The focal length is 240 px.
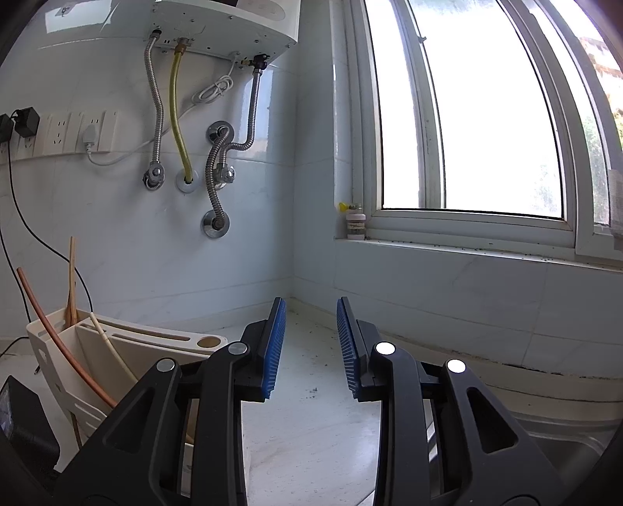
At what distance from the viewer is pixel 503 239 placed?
1.066 ft

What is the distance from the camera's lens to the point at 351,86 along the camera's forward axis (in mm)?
533

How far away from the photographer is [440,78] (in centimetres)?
41.6

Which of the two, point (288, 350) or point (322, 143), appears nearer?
point (288, 350)

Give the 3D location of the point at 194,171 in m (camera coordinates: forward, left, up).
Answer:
(0.452, 0.245, 0.160)

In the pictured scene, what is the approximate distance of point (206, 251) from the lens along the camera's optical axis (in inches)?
19.55

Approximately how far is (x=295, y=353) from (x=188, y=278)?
0.28 m

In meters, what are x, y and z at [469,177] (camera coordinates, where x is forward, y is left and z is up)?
(0.420, -0.345, 0.148)

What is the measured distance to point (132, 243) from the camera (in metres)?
0.38

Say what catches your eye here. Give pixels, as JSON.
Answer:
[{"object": "holder", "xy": [97, 350]}, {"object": "window", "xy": [467, 117]}, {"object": "water heater", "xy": [217, 23]}, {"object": "socket strip", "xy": [70, 132]}]

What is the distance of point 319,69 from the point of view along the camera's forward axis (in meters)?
0.53

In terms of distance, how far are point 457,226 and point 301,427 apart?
0.43m

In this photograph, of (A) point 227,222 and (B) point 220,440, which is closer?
(B) point 220,440

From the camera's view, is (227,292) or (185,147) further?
(227,292)

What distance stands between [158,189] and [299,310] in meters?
0.46

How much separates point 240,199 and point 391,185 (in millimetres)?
357

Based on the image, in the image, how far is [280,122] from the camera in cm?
58.2

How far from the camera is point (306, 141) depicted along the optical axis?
1.931 ft
